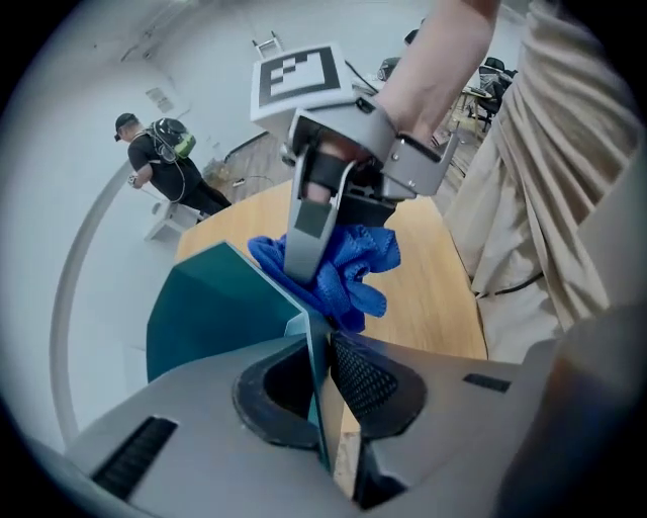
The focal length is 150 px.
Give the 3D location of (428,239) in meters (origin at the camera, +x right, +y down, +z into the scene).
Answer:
(0.282, -0.055, 0.372)

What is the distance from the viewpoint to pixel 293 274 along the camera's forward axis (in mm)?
126

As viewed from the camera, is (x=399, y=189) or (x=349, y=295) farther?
(x=349, y=295)

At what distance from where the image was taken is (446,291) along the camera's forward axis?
0.314 meters

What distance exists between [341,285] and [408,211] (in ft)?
1.350

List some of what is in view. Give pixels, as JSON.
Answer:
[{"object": "bin", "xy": [212, 310]}]

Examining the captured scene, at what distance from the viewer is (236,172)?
2474mm

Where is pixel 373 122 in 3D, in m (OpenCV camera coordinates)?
(0.027, -0.077, 0.067)

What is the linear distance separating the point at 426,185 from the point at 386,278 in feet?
0.984

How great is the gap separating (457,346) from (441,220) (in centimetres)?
34.2

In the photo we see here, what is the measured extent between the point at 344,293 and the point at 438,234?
1.316 ft

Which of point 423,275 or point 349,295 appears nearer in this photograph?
point 349,295

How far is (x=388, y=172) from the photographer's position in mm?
97

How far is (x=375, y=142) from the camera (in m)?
0.072

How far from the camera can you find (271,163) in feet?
7.220

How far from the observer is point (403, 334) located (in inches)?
12.15

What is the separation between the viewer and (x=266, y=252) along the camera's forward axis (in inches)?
5.21

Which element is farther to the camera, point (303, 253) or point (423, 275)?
point (423, 275)
